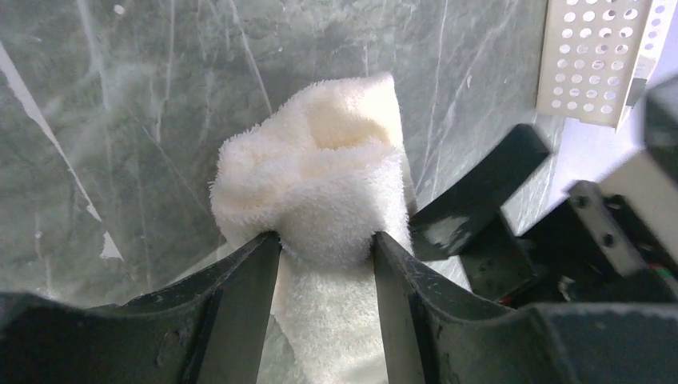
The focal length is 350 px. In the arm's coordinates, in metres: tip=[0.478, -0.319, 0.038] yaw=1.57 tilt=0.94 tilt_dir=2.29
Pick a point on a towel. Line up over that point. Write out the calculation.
Towel: at (312, 183)
Going straight down, the gripper lands at: (323, 234)
Error right in the image ~ -0.010 m
Error up in the image ~ 0.026 m
Image right, in the arm's axes = (cos(yaw), sin(yaw)) = (cos(1.57), sin(1.57)) = (0.001, 1.000)
Image up, in the arm's axes = (-sin(yaw), cos(yaw)) = (-1.000, 0.001)
Move = error right * image right + error up * image up = -0.010 * (0.001, 1.000) + 0.026 * (-1.000, 0.001) = (-0.026, -0.010) m
Target = tip + move = (0.478, -0.319) + (-0.026, -0.010) = (0.452, -0.329) m
Distance to move = sqrt((-0.026)**2 + (-0.010)**2) = 0.028 m
Lined up before the move (within 0.02 m)? 0.028 >= 0.02, so no
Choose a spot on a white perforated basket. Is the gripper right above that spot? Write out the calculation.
White perforated basket: at (606, 34)
Going straight down, the gripper lands at: (323, 234)
Error right in the image ~ 0.332 m
Error up in the image ~ 0.106 m
Image right, in the arm's axes = (cos(yaw), sin(yaw)) = (cos(1.57), sin(1.57)) = (0.001, 1.000)
Image up, in the arm's axes = (-sin(yaw), cos(yaw)) = (-1.000, 0.001)
Move = error right * image right + error up * image up = 0.332 * (0.001, 1.000) + 0.106 * (-1.000, 0.001) = (-0.106, 0.332) m
Target = tip + move = (0.478, -0.319) + (-0.106, 0.332) = (0.372, 0.013) m
Distance to move = sqrt((-0.106)**2 + 0.332**2) = 0.349 m
Lined up (within 0.02 m)? 0.349 >= 0.02, so no
